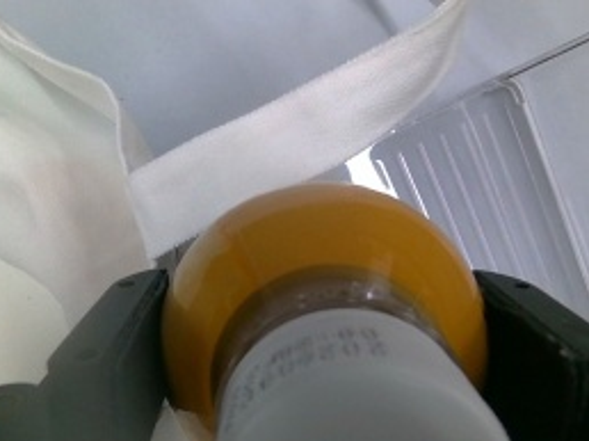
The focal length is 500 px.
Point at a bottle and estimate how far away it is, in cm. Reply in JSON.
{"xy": [325, 327], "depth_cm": 6.3}
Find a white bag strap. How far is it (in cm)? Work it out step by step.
Position in the image: (304, 131)
Opposite edges: (138, 221), (452, 49)
Apparent span = sqrt((452 - 138)**2 + (221 - 49)**2) = 358 px
True span ~ 10.5 cm
Depth = focal length * true span / apparent span = 500 * 10.5 / 358 = 14.7 cm
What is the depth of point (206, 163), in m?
0.134
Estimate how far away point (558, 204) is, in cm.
22.8
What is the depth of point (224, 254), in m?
0.081
